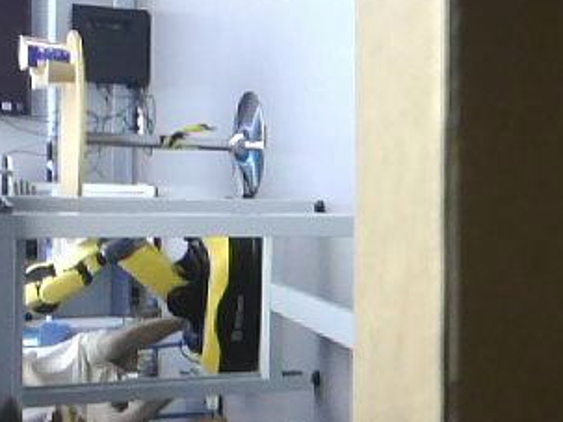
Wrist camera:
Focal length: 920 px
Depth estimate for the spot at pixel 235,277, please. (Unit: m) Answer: 4.36 meters
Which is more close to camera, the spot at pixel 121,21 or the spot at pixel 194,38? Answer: the spot at pixel 194,38
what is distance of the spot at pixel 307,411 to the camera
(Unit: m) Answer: 3.79 meters
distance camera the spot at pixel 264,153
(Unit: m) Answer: 4.09 meters
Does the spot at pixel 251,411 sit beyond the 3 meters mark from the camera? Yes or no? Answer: yes
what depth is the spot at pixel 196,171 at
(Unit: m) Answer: 5.05 meters
